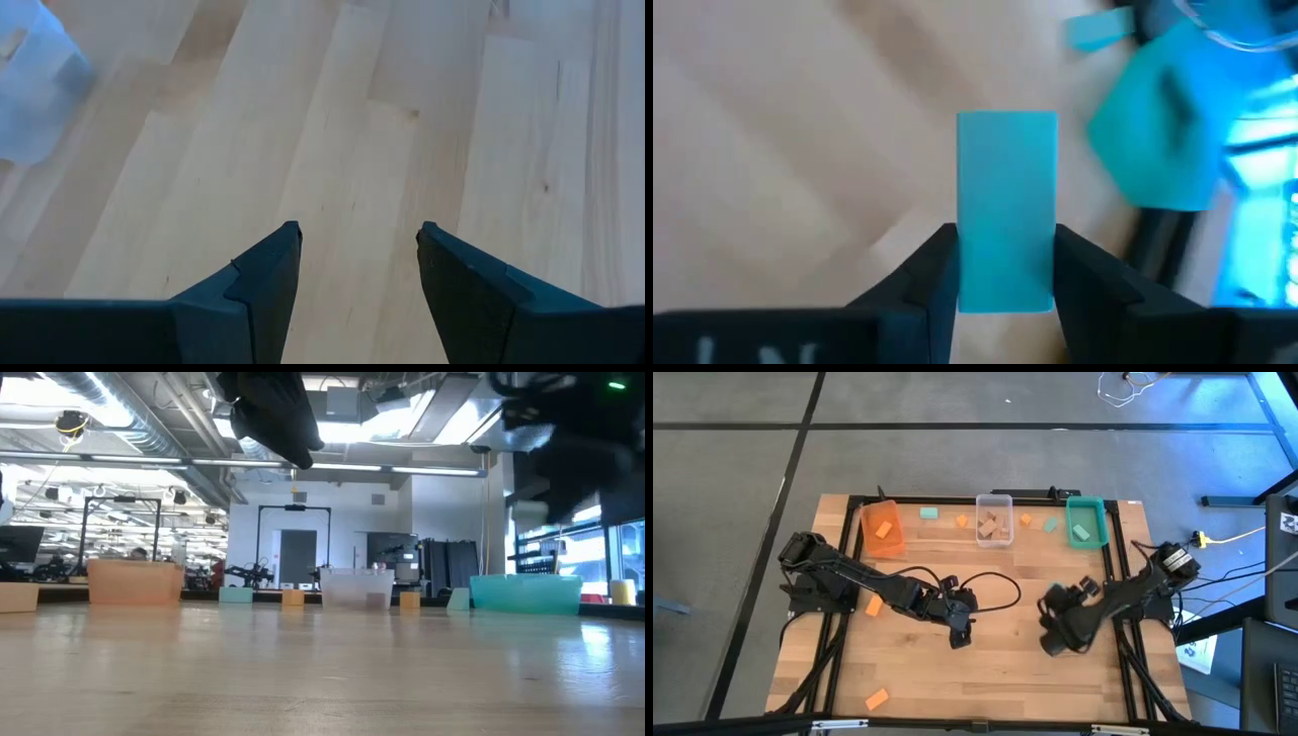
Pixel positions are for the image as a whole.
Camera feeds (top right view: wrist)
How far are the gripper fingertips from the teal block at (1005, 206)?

around 1.9 centimeters

